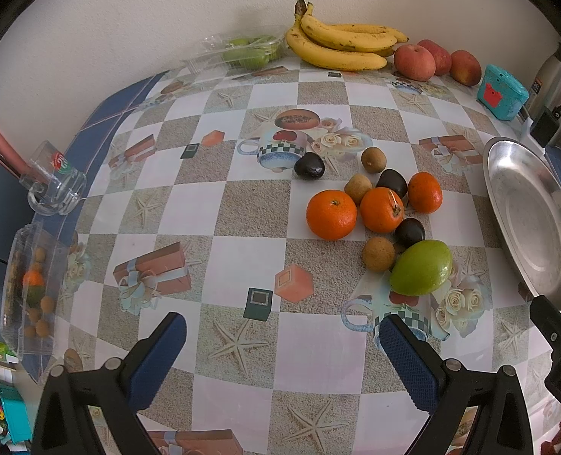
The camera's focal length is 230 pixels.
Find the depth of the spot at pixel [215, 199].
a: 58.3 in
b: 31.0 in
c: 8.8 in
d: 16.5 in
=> c
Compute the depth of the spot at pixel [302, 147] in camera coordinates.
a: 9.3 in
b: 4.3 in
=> a
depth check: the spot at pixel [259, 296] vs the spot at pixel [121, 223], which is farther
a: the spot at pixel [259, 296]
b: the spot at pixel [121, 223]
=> b
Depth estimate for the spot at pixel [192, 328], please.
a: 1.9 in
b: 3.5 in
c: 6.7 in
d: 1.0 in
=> c
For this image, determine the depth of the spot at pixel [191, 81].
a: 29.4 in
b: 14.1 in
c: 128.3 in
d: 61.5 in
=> b
